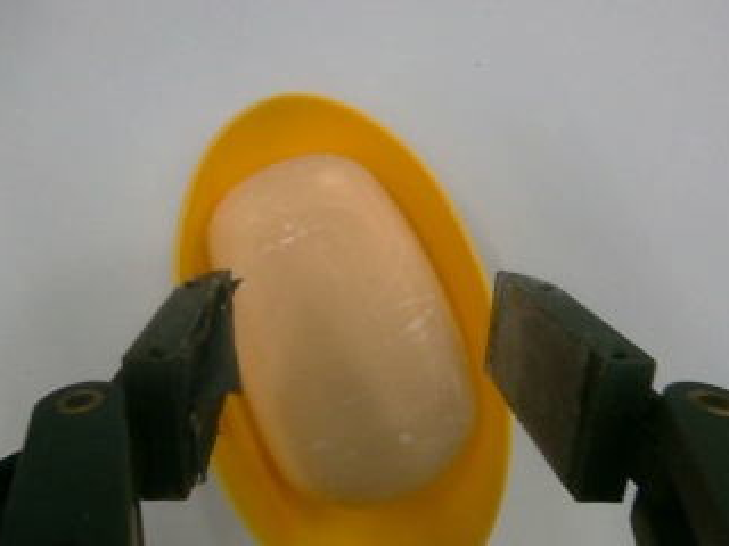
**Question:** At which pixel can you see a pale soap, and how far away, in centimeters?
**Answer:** (347, 342), 14 cm

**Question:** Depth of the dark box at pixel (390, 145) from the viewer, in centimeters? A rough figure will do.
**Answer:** I don't see the dark box anywhere in the frame.

